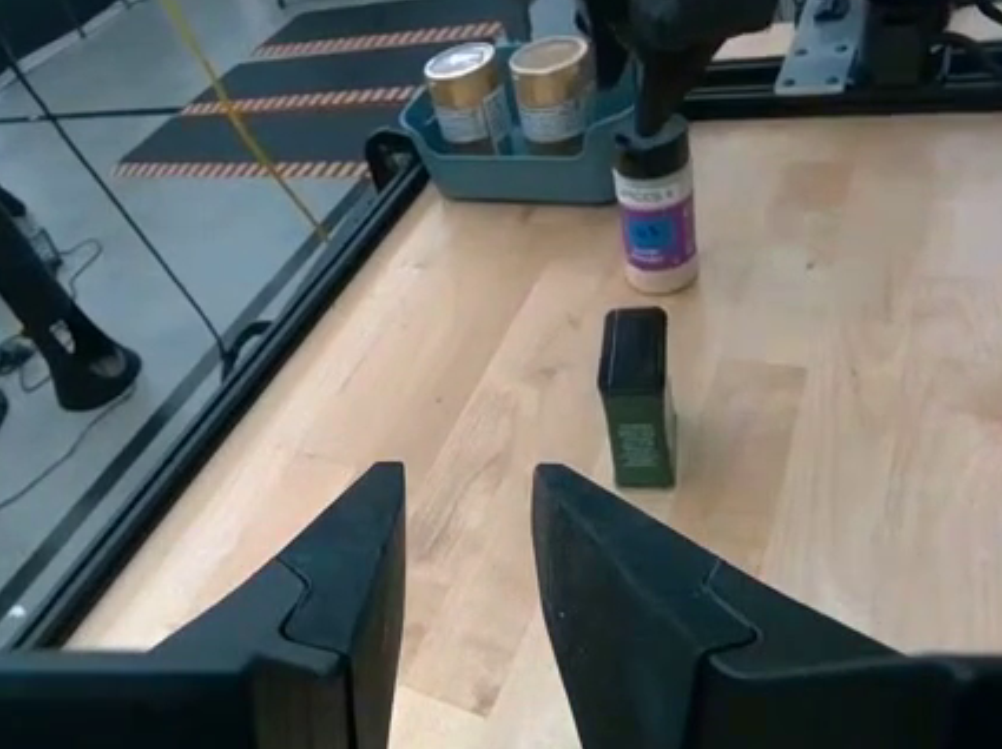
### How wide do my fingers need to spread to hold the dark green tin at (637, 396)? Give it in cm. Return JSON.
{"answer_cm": 2.9}

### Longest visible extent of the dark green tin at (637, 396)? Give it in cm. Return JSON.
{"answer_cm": 9.4}

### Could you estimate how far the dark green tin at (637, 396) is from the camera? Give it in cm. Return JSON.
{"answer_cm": 36.0}

